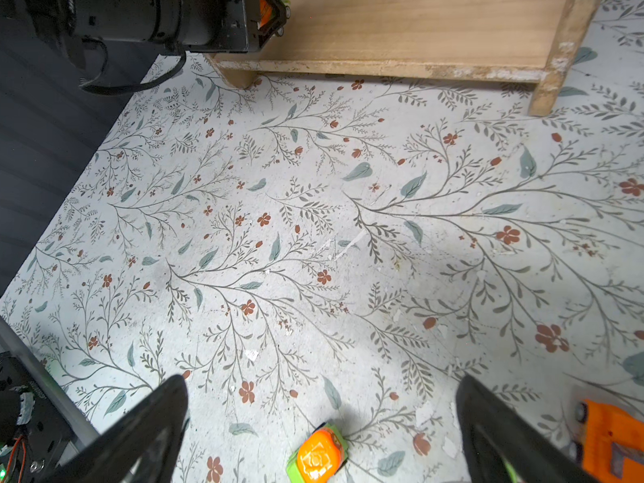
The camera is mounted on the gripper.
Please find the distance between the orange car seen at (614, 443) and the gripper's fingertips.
The fingertips are 7.0 inches from the orange car seen at (614, 443).
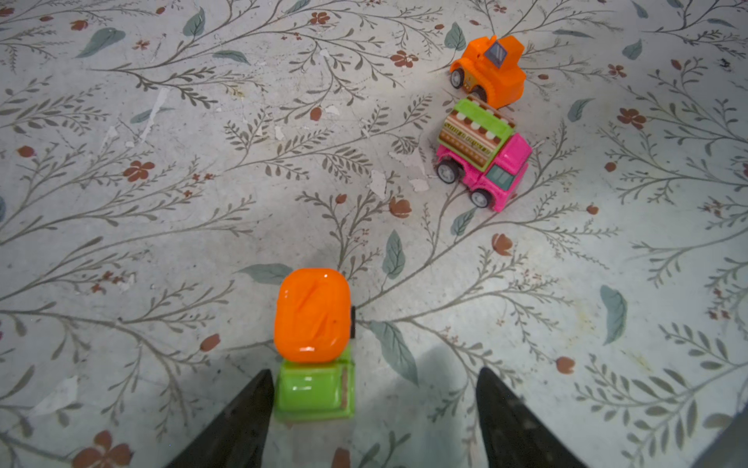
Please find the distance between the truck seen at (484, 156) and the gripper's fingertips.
The fingertips are 4.2 inches from the truck seen at (484, 156).
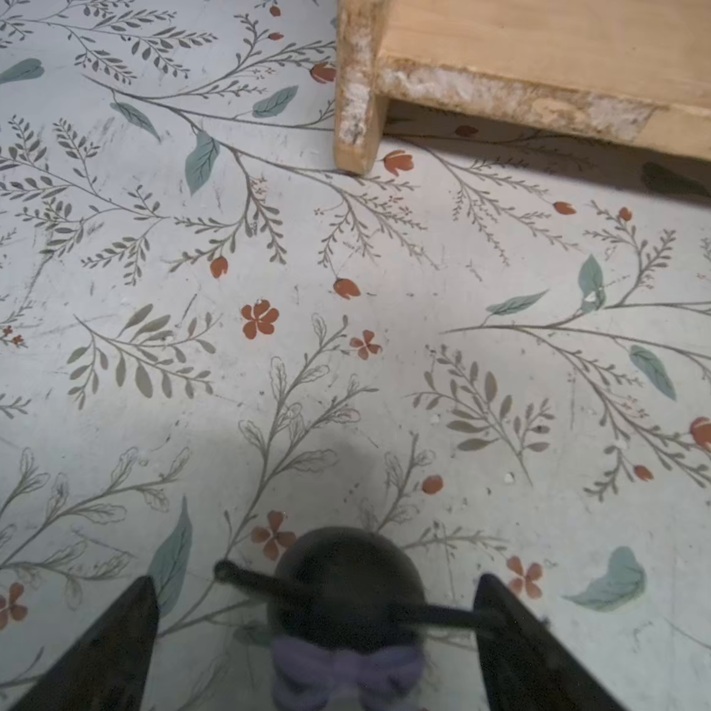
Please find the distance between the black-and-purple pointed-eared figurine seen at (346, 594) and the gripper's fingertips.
The fingertips are 0.4 inches from the black-and-purple pointed-eared figurine seen at (346, 594).
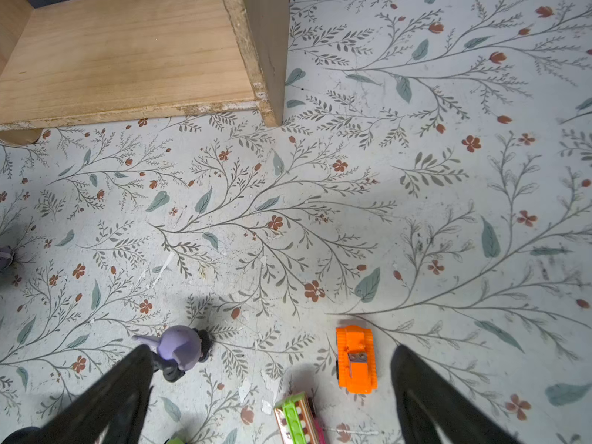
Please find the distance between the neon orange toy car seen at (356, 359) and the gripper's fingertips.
The fingertips are 4.8 inches from the neon orange toy car seen at (356, 359).
